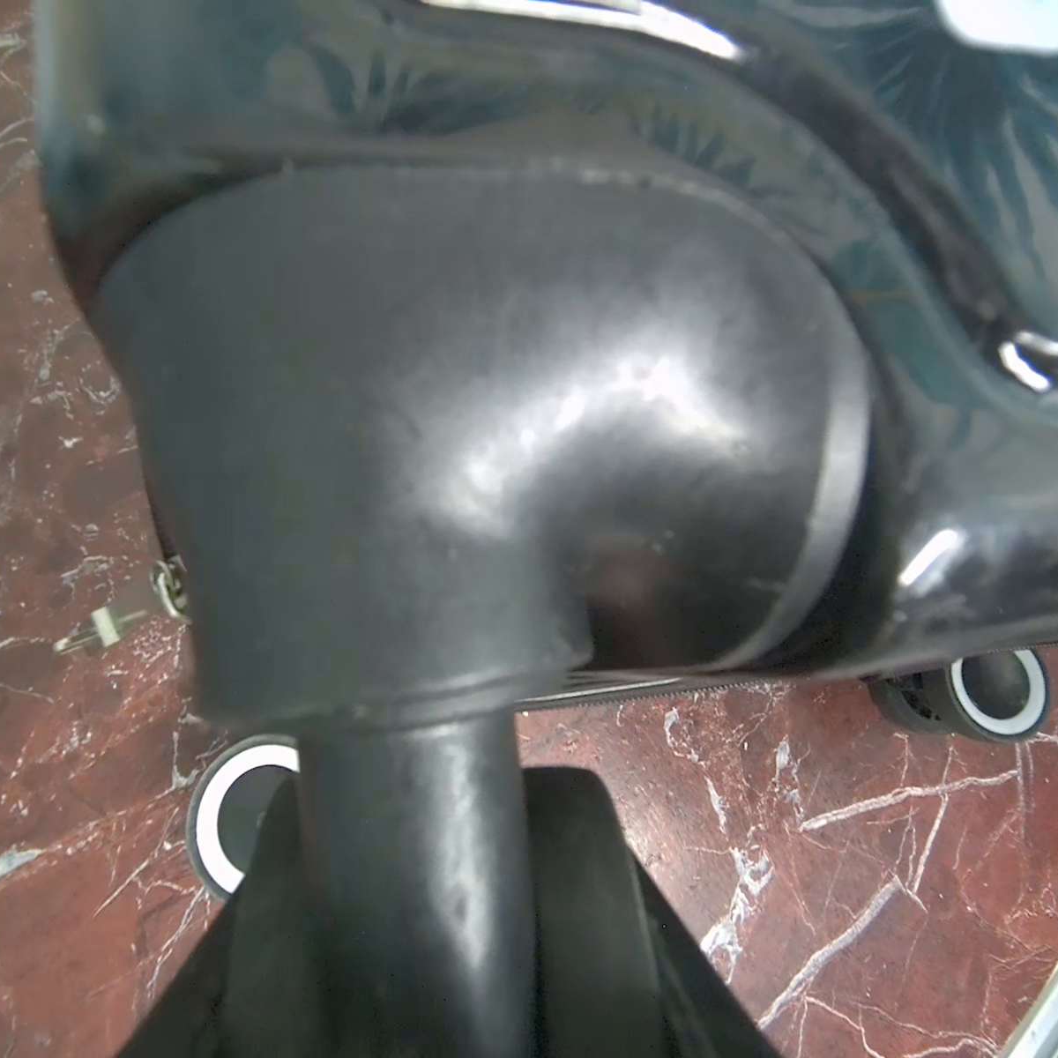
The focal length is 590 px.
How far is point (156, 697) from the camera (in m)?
0.248
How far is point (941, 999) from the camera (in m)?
0.295
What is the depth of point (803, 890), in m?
0.291
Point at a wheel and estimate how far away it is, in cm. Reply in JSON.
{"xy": [993, 689], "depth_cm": 28.0}
